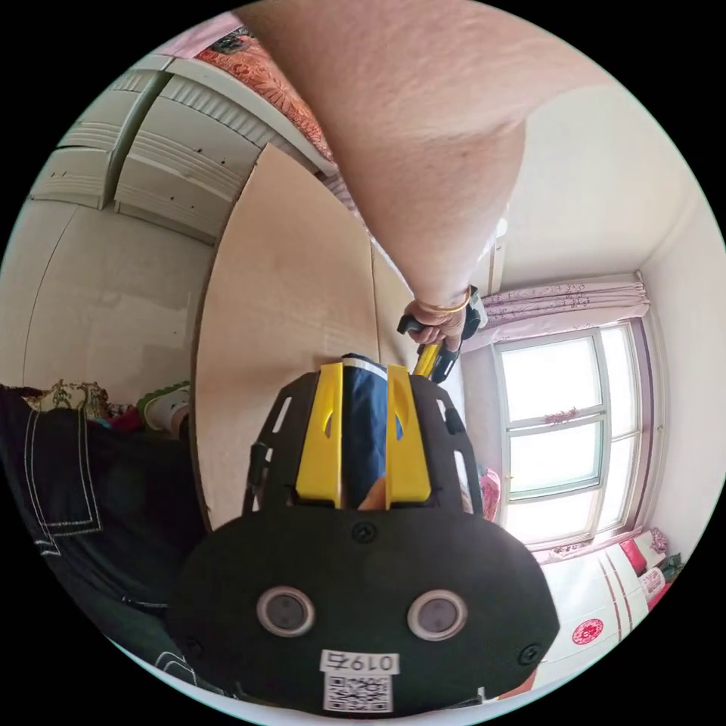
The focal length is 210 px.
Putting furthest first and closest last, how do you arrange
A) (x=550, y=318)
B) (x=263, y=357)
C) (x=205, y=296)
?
1. (x=550, y=318)
2. (x=263, y=357)
3. (x=205, y=296)

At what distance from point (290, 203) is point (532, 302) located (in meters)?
3.731

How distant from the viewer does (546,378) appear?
9.426 feet

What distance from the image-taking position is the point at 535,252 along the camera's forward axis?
6.879 feet

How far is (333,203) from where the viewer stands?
456 millimetres

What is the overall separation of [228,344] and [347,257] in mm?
394

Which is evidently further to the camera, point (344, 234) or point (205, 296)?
point (344, 234)

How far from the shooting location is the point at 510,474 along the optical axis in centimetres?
280.1

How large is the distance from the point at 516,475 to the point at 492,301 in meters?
2.984

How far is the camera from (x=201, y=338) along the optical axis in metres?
0.183

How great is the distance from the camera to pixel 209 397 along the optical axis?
0.607 ft

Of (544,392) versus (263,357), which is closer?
(263,357)

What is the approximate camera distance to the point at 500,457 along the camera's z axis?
291.3cm

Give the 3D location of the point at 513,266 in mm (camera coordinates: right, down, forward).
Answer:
(2192, -1501, 2458)

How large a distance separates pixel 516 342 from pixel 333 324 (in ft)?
12.839

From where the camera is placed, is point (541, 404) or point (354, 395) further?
point (541, 404)

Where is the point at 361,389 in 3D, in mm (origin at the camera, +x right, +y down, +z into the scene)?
(-6, 35, 359)

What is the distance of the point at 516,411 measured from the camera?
119.43 inches

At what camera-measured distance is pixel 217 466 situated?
0.583 ft

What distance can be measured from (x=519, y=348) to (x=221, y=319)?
4127mm

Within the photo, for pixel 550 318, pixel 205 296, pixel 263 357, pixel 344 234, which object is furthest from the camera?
pixel 550 318

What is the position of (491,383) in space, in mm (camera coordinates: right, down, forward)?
(2097, 251, 3157)

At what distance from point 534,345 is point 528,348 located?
0.109 meters
